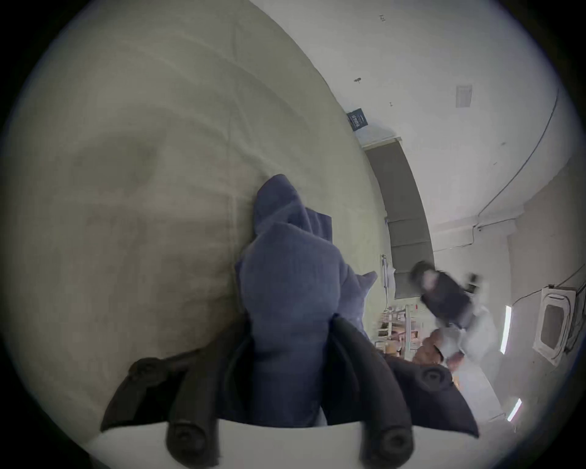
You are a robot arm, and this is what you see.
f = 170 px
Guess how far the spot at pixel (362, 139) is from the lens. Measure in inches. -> 46.4 in
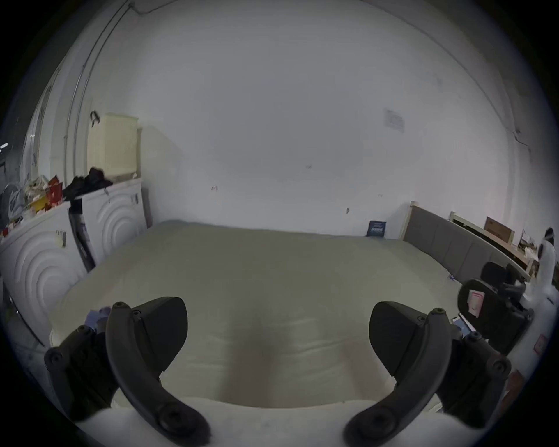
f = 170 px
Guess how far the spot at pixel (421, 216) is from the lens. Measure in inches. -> 38.3 in
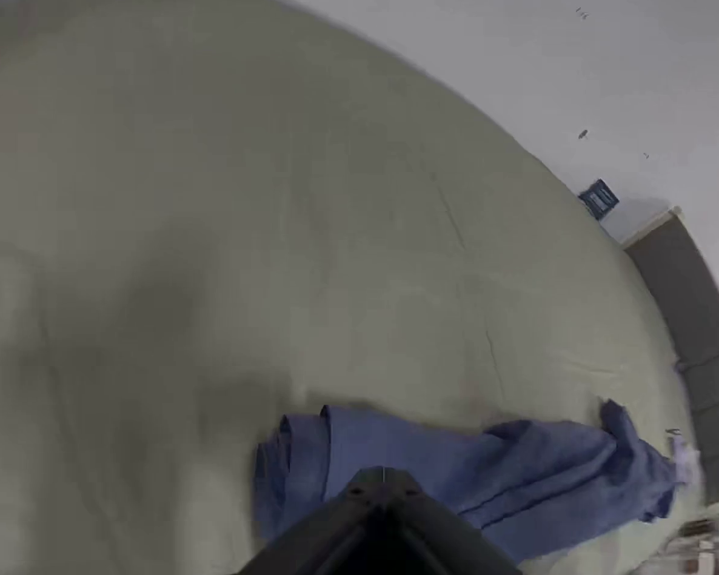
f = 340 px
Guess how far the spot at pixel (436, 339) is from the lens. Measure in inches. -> 10.0 in
